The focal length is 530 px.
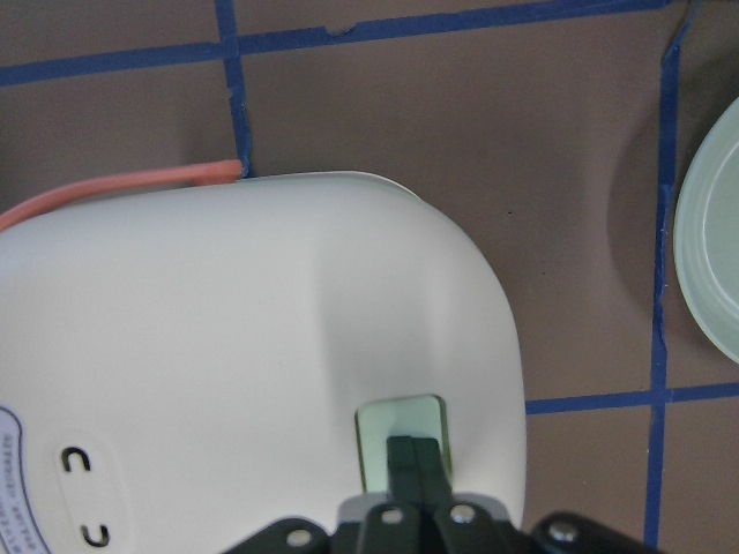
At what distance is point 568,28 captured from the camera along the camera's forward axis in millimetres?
291

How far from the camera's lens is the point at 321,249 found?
0.146 m

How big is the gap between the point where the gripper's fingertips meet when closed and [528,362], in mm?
199

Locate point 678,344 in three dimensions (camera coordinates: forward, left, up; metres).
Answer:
(0.334, -0.190, -0.045)

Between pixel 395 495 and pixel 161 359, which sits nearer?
pixel 395 495

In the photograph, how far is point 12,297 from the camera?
0.488ft

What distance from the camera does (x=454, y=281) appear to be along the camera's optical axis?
152mm

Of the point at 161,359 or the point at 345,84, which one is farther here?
the point at 345,84

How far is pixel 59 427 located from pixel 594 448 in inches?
12.44

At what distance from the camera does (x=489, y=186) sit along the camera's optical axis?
312 millimetres

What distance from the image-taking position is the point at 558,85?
298 millimetres

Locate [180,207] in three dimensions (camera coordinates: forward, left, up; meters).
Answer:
(0.155, 0.057, 0.019)

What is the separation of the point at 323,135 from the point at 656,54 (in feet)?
0.623

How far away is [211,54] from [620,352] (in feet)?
0.990

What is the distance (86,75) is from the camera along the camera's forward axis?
29.8 cm

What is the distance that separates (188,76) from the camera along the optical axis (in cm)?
29.9

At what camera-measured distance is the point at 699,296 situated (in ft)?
1.006

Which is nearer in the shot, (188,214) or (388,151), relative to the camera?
(188,214)

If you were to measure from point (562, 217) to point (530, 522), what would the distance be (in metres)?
0.210

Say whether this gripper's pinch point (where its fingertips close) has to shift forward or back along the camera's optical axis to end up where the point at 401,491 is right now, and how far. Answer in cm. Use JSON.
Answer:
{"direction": "back", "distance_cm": 3.3}

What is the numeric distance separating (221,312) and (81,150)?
0.728 feet

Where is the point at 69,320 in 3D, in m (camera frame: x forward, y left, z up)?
(0.149, 0.086, -0.013)

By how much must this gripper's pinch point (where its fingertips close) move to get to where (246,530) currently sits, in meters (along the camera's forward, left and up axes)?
(0.002, 0.050, -0.018)

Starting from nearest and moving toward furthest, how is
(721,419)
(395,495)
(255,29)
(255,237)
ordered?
(395,495)
(255,237)
(255,29)
(721,419)

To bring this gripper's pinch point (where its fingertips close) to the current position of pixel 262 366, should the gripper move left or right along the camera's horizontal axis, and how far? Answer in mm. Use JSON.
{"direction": "left", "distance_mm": 43}

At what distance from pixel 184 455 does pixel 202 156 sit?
0.200 meters

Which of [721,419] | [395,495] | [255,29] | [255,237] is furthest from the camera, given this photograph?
[721,419]
